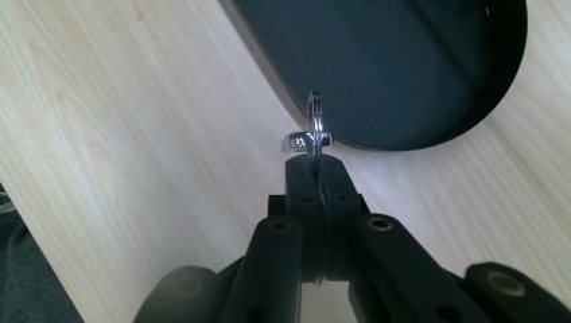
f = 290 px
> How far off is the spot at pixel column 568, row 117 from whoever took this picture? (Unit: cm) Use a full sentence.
Looking through the camera, the spot at pixel column 568, row 117 is about 20.8cm away.
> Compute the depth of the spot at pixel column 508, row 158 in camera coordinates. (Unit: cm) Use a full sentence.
The spot at pixel column 508, row 158 is at a depth of 20.8cm.
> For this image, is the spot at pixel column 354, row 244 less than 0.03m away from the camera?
no
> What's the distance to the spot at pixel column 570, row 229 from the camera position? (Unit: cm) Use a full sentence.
The range from the camera to the spot at pixel column 570, row 229 is 20.8cm.
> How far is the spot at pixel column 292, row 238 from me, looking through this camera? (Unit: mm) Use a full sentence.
The camera is separated from the spot at pixel column 292, row 238 by 69mm.
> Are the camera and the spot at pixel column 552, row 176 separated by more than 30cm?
no
